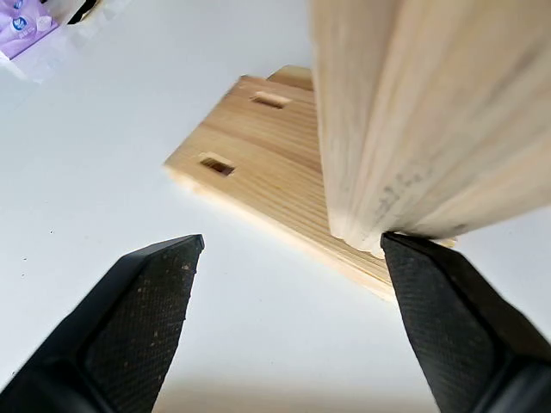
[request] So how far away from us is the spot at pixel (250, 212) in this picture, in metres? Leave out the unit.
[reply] 0.193
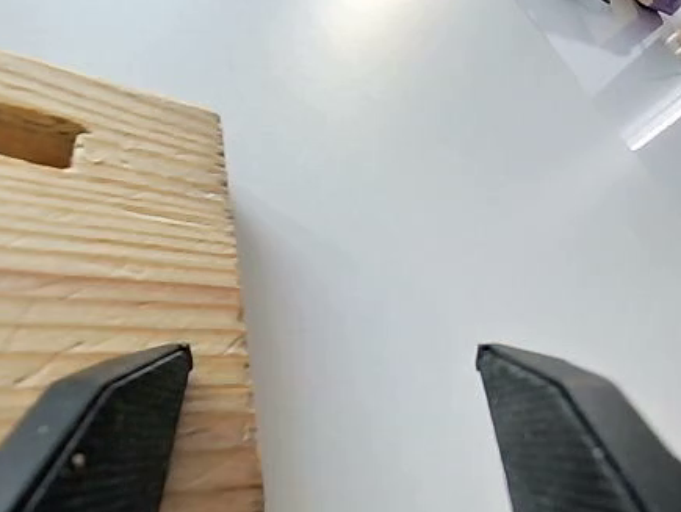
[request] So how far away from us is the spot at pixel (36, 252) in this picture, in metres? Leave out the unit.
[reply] 0.100
